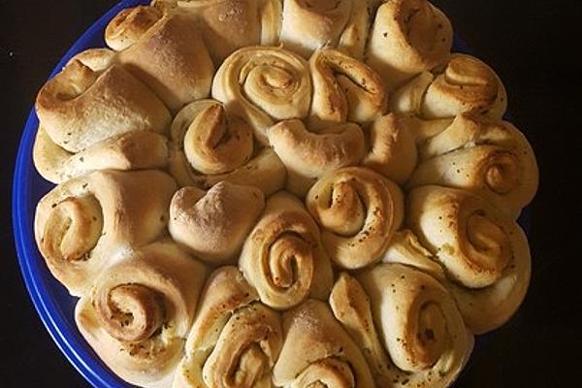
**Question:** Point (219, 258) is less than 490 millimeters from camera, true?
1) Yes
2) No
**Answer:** 2) No

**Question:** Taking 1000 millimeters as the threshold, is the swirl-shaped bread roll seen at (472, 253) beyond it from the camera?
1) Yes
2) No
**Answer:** 2) No

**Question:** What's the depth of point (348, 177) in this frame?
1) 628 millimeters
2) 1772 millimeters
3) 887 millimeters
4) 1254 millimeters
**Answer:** 1) 628 millimeters

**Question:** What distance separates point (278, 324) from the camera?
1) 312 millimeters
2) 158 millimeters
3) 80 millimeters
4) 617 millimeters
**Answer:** 4) 617 millimeters

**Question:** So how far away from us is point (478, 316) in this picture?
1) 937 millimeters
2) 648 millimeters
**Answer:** 2) 648 millimeters

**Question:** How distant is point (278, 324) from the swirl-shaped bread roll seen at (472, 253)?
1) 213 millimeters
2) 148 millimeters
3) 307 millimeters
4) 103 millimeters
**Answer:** 4) 103 millimeters

